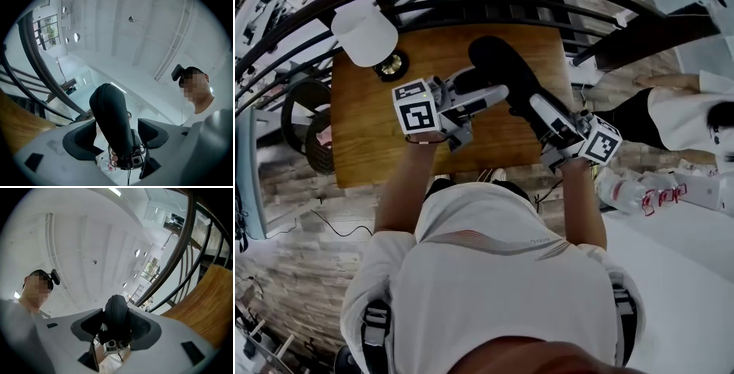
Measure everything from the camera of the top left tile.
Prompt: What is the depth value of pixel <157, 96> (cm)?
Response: 147.7 centimeters

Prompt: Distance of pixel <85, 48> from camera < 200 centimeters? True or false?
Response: false

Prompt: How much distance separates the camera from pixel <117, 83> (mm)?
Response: 1716 millimeters

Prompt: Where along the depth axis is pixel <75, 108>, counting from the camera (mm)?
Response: 575 millimeters

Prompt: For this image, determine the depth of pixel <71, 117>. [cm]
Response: 63.7 centimeters

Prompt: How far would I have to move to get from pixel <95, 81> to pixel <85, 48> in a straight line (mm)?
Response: 3050 millimeters

